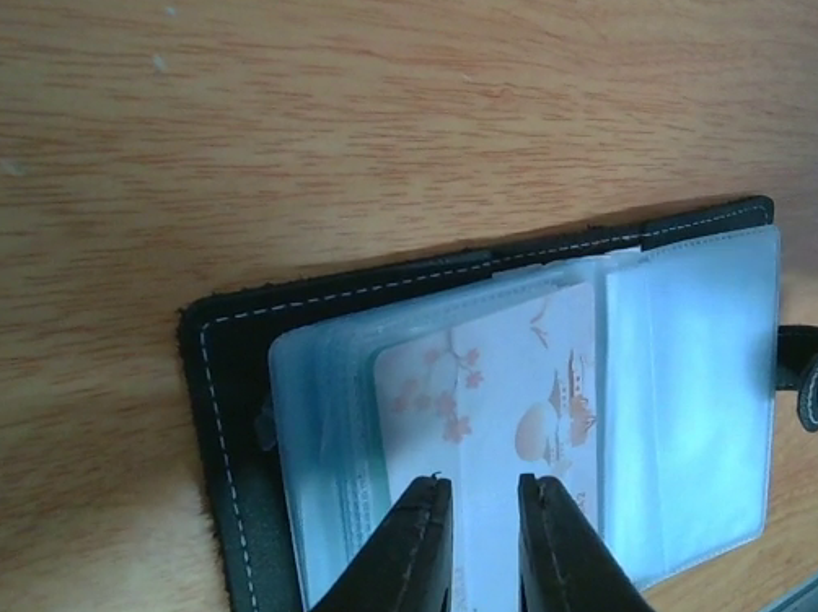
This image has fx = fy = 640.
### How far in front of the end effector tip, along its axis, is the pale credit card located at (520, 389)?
0.033 meters

